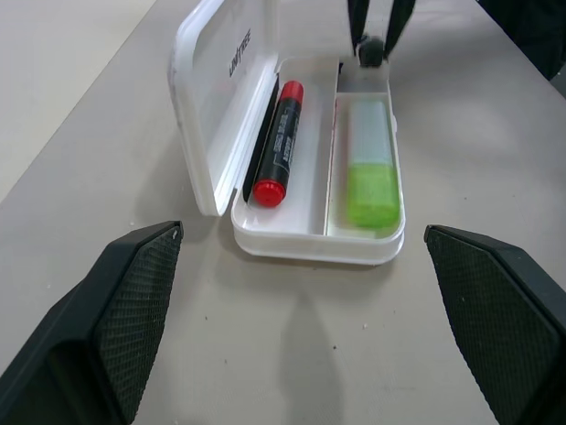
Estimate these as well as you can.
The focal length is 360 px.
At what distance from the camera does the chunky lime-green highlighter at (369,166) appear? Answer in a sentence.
In camera coordinates, the chunky lime-green highlighter at (369,166) has a depth of 20.8 cm.
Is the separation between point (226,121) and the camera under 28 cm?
Yes.
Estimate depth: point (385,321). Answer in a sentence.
Measured from the camera, point (385,321) is 16.1 cm away.
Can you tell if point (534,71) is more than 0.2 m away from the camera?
Yes.
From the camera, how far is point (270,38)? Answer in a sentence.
Along the camera's viewing axis, point (270,38) is 27.1 cm out.
